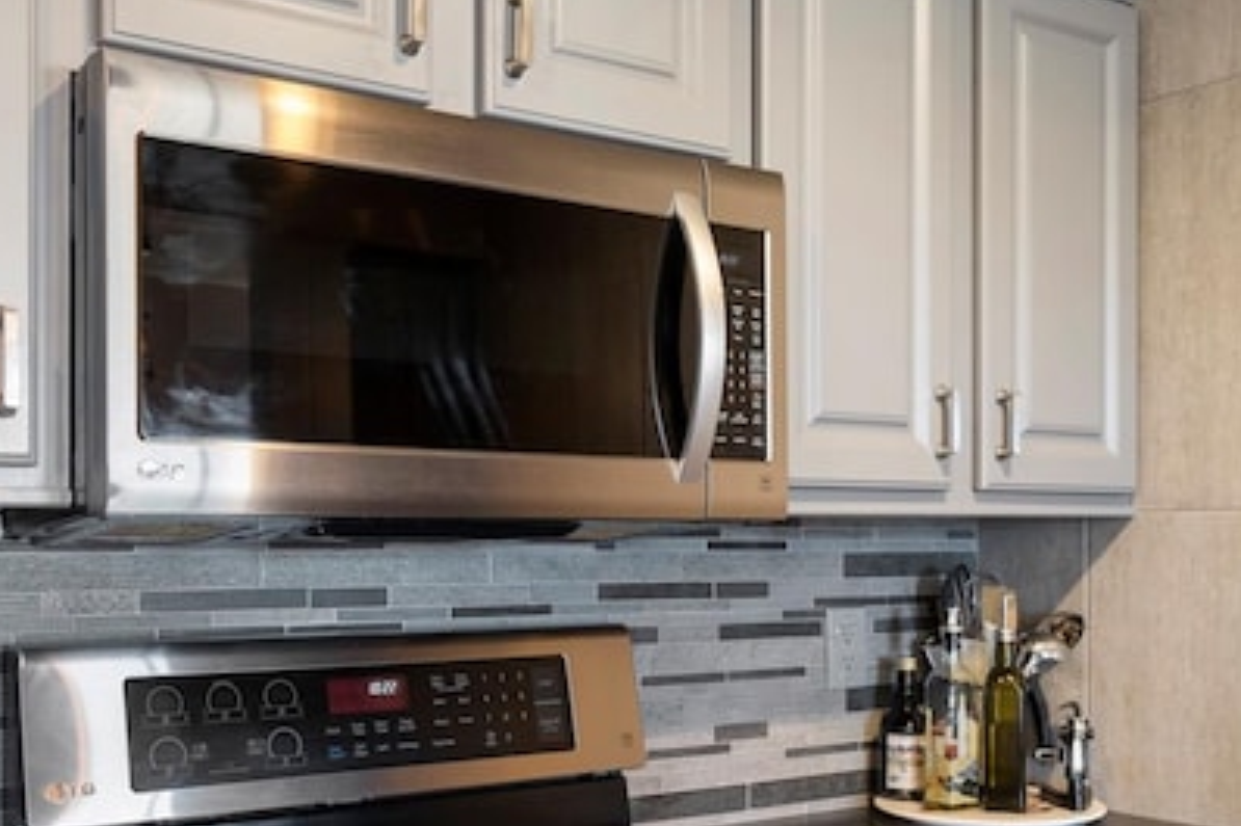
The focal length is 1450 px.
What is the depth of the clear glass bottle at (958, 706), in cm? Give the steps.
Opposite edges: (954, 603), (946, 810)
Physical size: about 30.3 cm
Size in pixels = sqrt((954 - 946)^2 + (810 - 603)^2) = 207 px
Distance from the camera = focal length * physical size / size in pixels = 1450 * 30.3 / 207 = 212.2 cm
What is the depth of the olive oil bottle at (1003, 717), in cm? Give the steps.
Opposite edges: (1005, 593), (1005, 813)
Physical size: about 31.5 cm
Size in pixels = 813 - 593 = 220 px
Distance from the camera = focal length * physical size / size in pixels = 1450 * 31.5 / 220 = 207.6 cm
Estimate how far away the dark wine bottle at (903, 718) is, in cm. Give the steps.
Opposite edges: (904, 655), (900, 800)
Physical size: about 21.8 cm
Size in pixels = sqrt((904 - 900)^2 + (800 - 655)^2) = 145 px
Distance from the camera = focal length * physical size / size in pixels = 1450 * 21.8 / 145 = 218.0 cm
